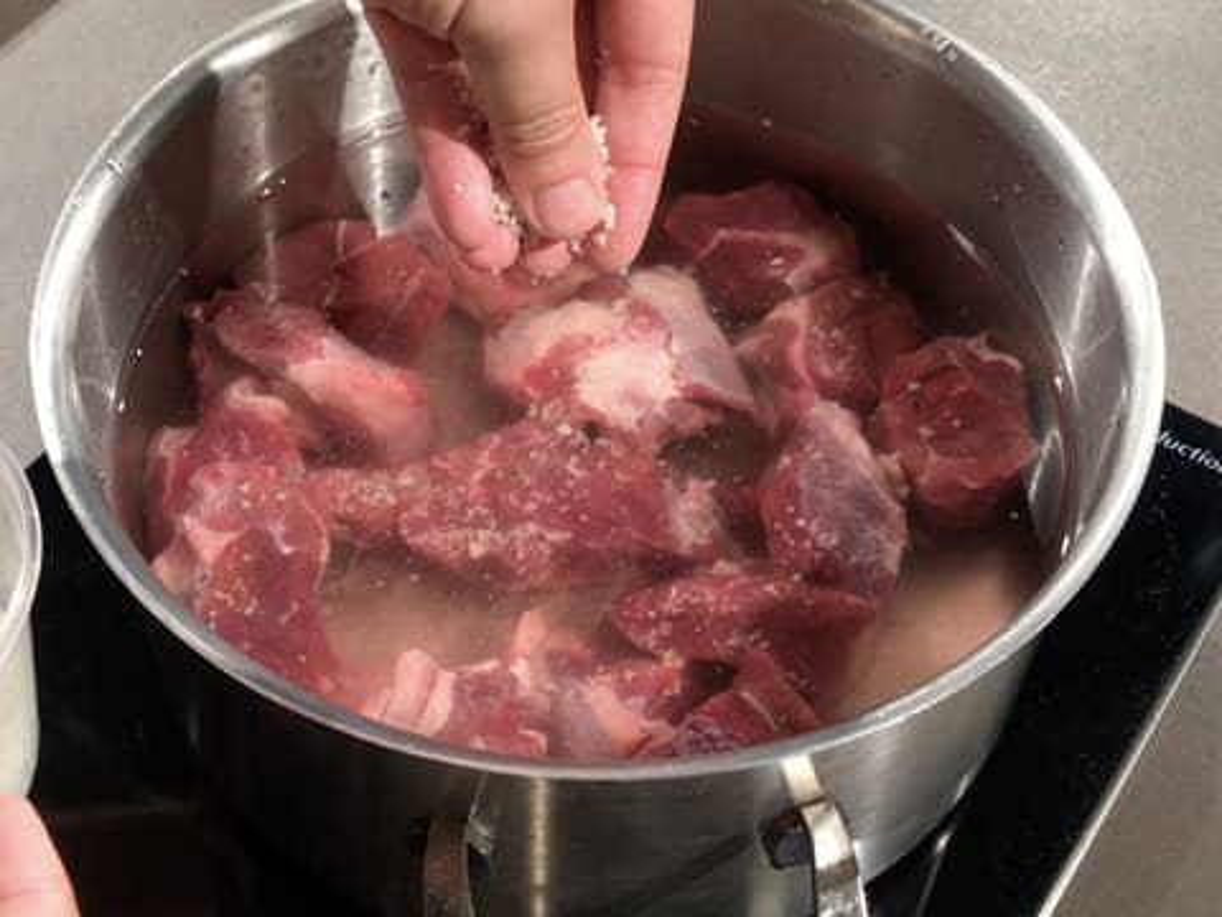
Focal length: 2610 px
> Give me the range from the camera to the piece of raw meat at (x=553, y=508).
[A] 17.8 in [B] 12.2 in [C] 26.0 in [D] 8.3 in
[C]
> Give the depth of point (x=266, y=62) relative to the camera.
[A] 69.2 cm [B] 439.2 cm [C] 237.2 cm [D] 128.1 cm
[A]
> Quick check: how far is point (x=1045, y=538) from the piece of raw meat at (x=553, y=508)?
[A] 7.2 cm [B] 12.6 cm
[B]
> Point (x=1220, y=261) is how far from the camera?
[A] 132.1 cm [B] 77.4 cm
[B]
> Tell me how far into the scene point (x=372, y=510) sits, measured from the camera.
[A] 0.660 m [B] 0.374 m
[A]
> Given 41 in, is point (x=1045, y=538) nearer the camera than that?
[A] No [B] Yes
[B]
